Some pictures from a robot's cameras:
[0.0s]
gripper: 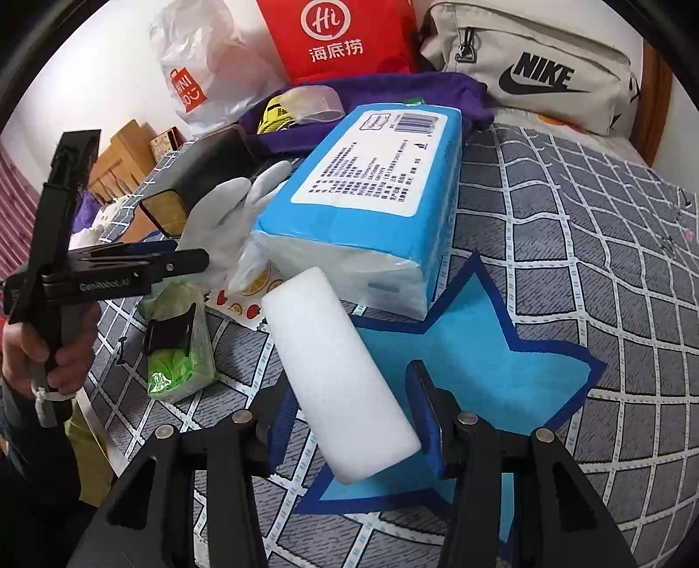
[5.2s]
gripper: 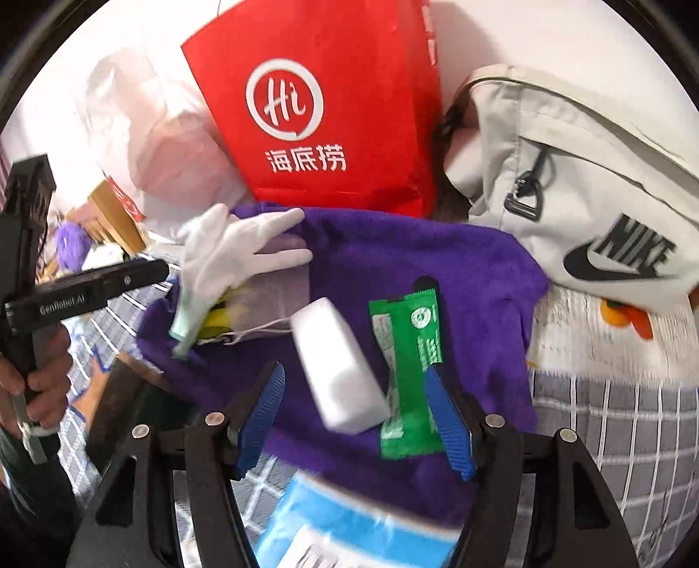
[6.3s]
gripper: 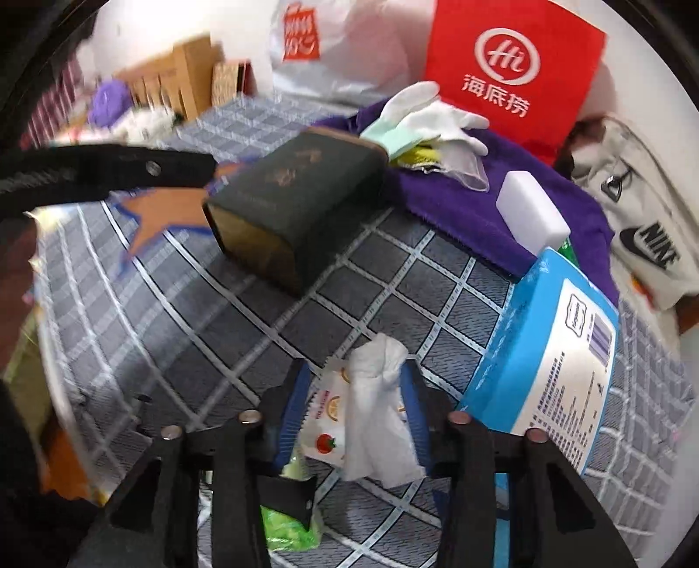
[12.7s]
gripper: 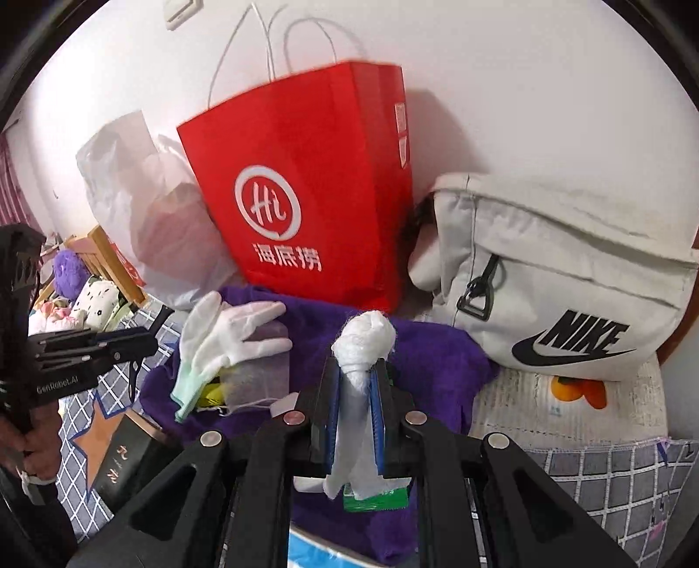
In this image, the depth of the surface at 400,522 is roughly 15 cm.
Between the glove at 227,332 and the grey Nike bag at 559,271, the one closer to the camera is the grey Nike bag.
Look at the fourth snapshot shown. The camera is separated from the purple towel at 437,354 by 25 cm.
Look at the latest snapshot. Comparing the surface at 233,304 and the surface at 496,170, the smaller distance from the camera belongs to the surface at 496,170.
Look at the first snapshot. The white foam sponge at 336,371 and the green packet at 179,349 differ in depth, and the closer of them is the white foam sponge.
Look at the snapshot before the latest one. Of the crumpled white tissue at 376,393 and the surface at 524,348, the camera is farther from the crumpled white tissue at 376,393.
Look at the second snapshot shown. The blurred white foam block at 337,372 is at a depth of 14 cm.
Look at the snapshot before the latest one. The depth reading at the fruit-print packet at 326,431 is 14 cm.
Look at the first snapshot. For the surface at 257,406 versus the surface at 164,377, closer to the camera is the surface at 257,406.
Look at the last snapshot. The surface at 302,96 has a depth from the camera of 16 cm.
